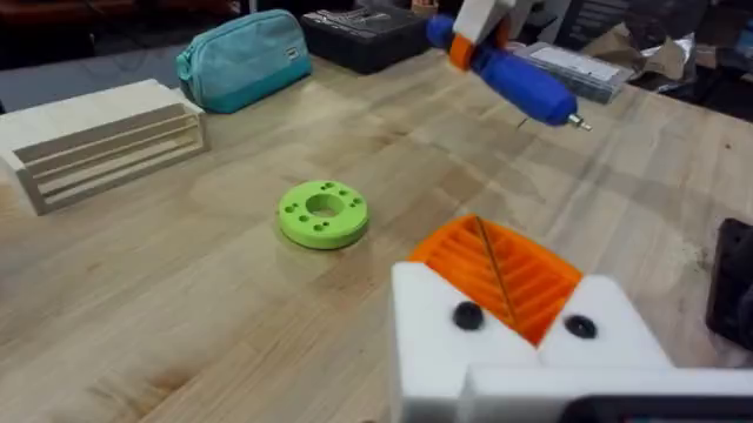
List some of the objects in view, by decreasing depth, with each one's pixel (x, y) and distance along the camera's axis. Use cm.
brown cardboard piece: [614, 46]; 134.8 cm
clear plastic box: [590, 78]; 75.3 cm
black case: [371, 39]; 71.1 cm
teal pencil case: [228, 67]; 57.2 cm
green round disc: [313, 214]; 43.6 cm
wooden rack: [55, 155]; 41.0 cm
black plastic part: [730, 308]; 37.1 cm
black plastic part: [582, 327]; 8.9 cm

